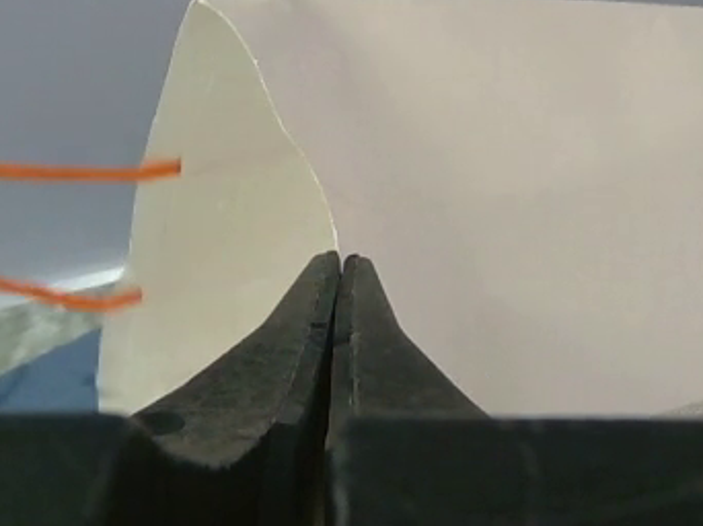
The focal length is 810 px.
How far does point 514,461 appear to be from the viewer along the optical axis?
0.034 metres

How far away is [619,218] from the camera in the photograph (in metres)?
0.201

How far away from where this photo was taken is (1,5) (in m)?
0.384

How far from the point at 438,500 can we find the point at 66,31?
423 mm

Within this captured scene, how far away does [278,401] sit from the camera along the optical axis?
0.085m

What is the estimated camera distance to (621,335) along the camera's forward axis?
0.185 metres

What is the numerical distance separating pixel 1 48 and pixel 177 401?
1.277ft

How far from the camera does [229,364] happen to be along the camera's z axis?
0.316 feet

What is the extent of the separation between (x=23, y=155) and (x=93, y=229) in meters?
0.115

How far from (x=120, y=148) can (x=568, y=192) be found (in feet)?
1.245

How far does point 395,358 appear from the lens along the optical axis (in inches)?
3.85

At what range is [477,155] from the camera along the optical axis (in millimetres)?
194

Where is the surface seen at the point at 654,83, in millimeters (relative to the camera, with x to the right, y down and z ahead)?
(89, -53, 230)

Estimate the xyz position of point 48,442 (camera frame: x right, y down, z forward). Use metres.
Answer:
(-0.013, 0.007, 0.034)

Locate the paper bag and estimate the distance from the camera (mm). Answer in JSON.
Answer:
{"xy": [619, 222], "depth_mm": 200}

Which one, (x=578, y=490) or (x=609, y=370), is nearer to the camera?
(x=578, y=490)

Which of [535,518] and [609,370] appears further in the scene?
[609,370]
